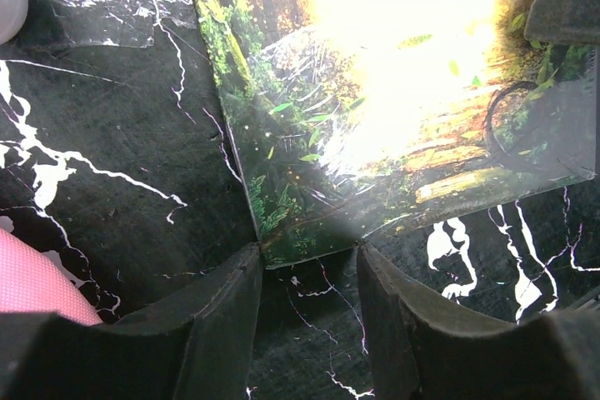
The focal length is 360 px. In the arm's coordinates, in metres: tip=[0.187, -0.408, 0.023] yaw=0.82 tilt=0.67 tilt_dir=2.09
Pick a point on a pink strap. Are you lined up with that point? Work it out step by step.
Pink strap: at (17, 282)
Where the gripper would land, going straight down: (308, 246)
Error right in the image ~ -0.094 m
Error up in the image ~ 0.004 m
Image right, in the arm's axes = (cos(yaw), sin(yaw)) = (cos(0.82), sin(0.82)) = (0.682, 0.731)
Image up, in the arm's axes = (-sin(yaw), cos(yaw)) = (-0.731, 0.682)
Move = error right * image right + error up * image up = -0.094 * (0.682, 0.731) + 0.004 * (-0.731, 0.682) = (-0.067, -0.066) m
Goal = tip + move = (0.187, -0.408) + (-0.067, -0.066) = (0.120, -0.474) m
Distance to move = sqrt((-0.067)**2 + (-0.066)**2) = 0.094 m
Lined up (within 0.02 m)? 0.094 >= 0.02, so no
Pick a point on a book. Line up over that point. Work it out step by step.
Book: at (410, 118)
Where the gripper would land, going straight down: (308, 246)
Error right in the image ~ 0.037 m
Error up in the image ~ 0.051 m
Image right, in the arm's axes = (cos(yaw), sin(yaw)) = (cos(0.82), sin(0.82)) = (0.682, 0.731)
Image up, in the arm's axes = (-sin(yaw), cos(yaw)) = (-0.731, 0.682)
Move = error right * image right + error up * image up = 0.037 * (0.682, 0.731) + 0.051 * (-0.731, 0.682) = (-0.012, 0.062) m
Goal = tip + move = (0.187, -0.408) + (-0.012, 0.062) = (0.175, -0.346) m
Distance to move = sqrt((-0.012)**2 + 0.062**2) = 0.063 m
Lined up already (within 0.02 m)? 0.063 >= 0.02, so no
